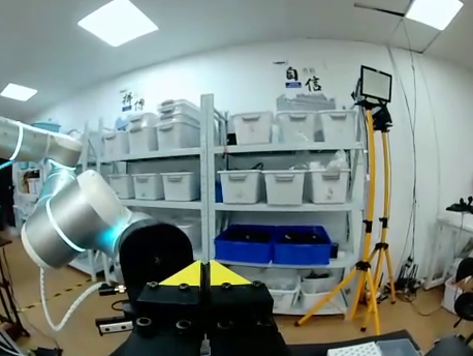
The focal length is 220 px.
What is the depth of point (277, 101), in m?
1.927
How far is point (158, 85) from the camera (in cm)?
239.6
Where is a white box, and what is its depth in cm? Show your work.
Position in the image: (180, 184)
Edges: (180, 172), (180, 200)
Span in the image = 200 - 172 = 28 px
Actual span ≈ 22.8 cm
Depth = focal length · actual span / span in the image = 220 · 22.8 / 28 = 179.1 cm
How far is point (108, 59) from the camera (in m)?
2.222
